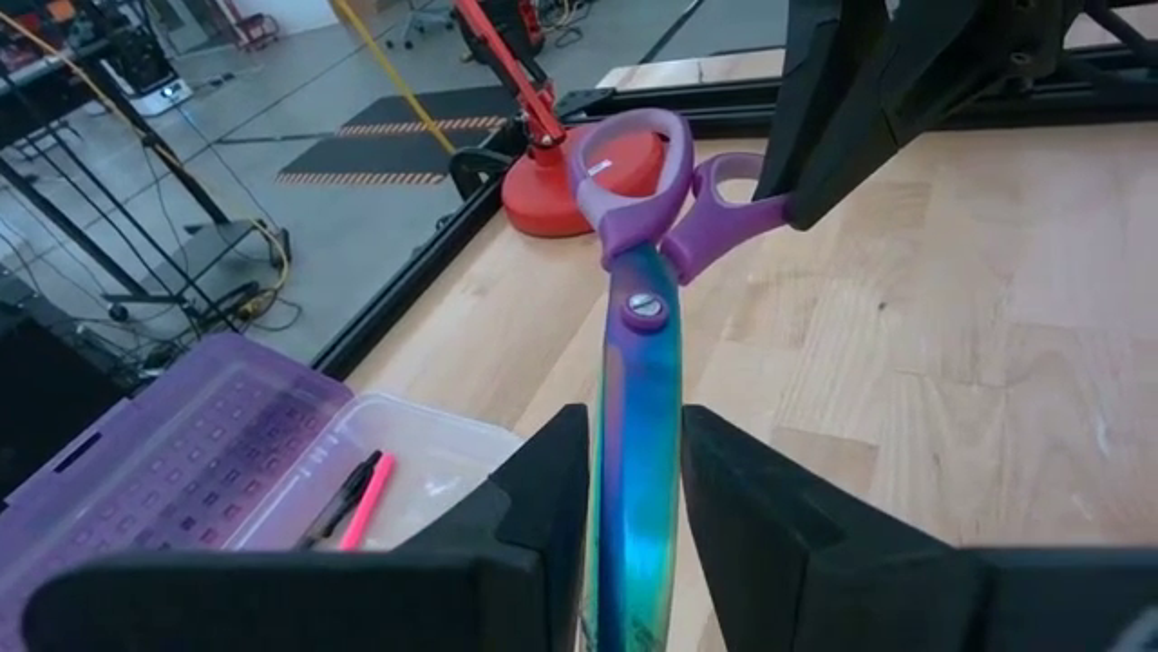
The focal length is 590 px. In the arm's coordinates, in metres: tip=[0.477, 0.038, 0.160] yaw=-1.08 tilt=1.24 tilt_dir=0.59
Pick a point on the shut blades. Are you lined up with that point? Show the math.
Shut blades: pixel (635, 488)
Where the gripper would land if lowered straight down: (637, 432)
Gap right in the image ≈ 0.000 m
Gap up in the image ≈ -0.018 m
Image right, in the arm's axes = (cos(yaw), sin(yaw)) = (cos(-1.08), sin(-1.08)) = (0.471, -0.882)
Image up, in the arm's axes = (-sin(yaw), cos(yaw)) = (0.882, 0.471)
Move = gap right × image right + gap up × image up = 0.000 × (0.471, -0.882) + (-0.018) × (0.882, 0.471) = (-0.016, -0.008) m
Target = tip + move = (0.477, 0.038) + (-0.016, -0.008) = (0.461, 0.030) m
Length of the move = √((-0.016)² + (-0.008)²) = 0.018 m
Lined up (within 0.02 m)? 0.018 < 0.02, so yes
